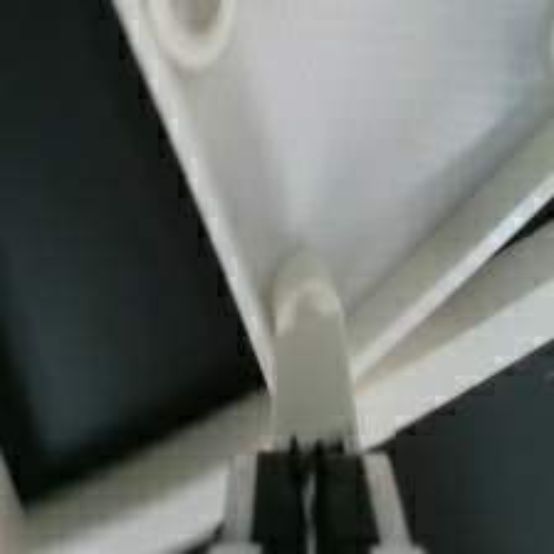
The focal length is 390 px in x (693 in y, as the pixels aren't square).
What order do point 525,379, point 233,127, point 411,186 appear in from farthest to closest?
point 525,379 > point 411,186 > point 233,127

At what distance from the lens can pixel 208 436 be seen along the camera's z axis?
0.708ft

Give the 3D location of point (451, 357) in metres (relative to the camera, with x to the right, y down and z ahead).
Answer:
(0.087, 0.024, 0.199)

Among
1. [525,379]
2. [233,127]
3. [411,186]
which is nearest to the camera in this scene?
[233,127]

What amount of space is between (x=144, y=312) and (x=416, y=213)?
0.14 m

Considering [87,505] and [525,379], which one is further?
[525,379]

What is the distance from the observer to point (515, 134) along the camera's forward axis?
0.20 meters

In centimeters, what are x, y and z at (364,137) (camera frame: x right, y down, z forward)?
(4.2, -3.8, 19.3)

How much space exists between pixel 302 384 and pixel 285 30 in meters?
0.11

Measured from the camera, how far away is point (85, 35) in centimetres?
16.9

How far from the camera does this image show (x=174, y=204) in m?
0.19

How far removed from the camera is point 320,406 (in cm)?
9.4

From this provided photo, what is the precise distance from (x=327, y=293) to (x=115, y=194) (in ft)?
0.34

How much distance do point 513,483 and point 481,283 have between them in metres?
0.10

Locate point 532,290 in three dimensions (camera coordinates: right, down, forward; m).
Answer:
(0.128, 0.005, 0.199)

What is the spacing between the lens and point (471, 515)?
0.27 m

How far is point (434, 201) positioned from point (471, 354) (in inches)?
1.90

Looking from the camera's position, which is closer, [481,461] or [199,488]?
[199,488]

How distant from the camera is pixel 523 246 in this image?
0.22 metres

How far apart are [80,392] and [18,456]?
0.128 feet

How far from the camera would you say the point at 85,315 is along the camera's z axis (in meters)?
0.20

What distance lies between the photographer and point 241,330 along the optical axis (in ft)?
0.69
